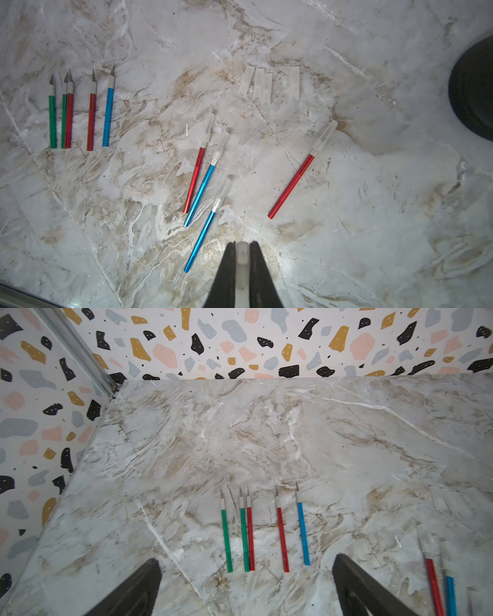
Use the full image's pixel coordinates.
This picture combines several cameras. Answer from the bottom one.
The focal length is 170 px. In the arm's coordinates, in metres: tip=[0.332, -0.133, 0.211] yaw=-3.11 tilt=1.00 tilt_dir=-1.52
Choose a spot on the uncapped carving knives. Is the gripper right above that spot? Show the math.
Uncapped carving knives: at (250, 534)
Spot straight below the gripper: (247, 573)
Error right in the picture ≈ 0.006 m
Error up in the picture ≈ 0.052 m
Picture right, in the arm's axes = (cos(yaw), sin(yaw)) = (cos(-3.11), sin(-3.11)) = (-1.000, -0.032)
Picture up, in the arm's axes = (-sin(yaw), cos(yaw)) = (0.032, -1.000)
Move = error right * picture right + error up * picture up = 0.006 * (-1.000, -0.032) + 0.052 * (0.032, -1.000) = (-0.004, -0.052) m
Target = tip + move = (0.332, -0.133) + (-0.004, -0.052) = (0.328, -0.185) m
Distance to move = sqrt((-0.004)^2 + (-0.052)^2) = 0.052 m
Lined up (within 0.02 m)? 0.052 >= 0.02, so no
